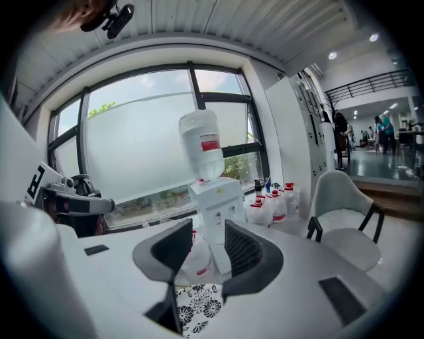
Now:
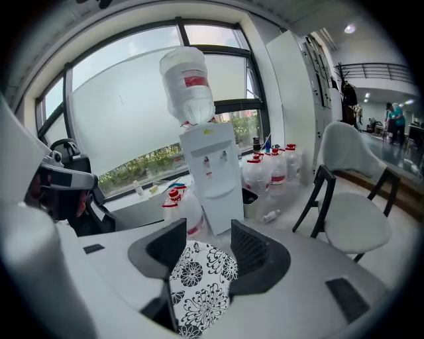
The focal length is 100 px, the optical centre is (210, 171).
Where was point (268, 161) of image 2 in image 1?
[269, 203]
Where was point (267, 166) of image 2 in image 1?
[268, 208]
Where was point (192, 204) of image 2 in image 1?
[202, 248]
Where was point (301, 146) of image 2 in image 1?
[299, 184]
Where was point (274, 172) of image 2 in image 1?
[275, 212]
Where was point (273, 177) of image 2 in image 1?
[274, 216]
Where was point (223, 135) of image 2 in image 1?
[232, 192]
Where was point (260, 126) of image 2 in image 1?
[260, 167]
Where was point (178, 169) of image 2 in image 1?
[184, 207]
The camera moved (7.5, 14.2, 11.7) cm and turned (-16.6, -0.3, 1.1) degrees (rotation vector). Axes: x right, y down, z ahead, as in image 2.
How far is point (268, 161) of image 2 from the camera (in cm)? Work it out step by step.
Same point in image 1: (269, 203)
Lens distortion: too large to triangulate
Depth by eye ≈ 88.7 cm
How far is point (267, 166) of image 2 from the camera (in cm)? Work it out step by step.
Same point in image 1: (268, 208)
Lens distortion: too large to triangulate
Depth by eye ≈ 87.0 cm
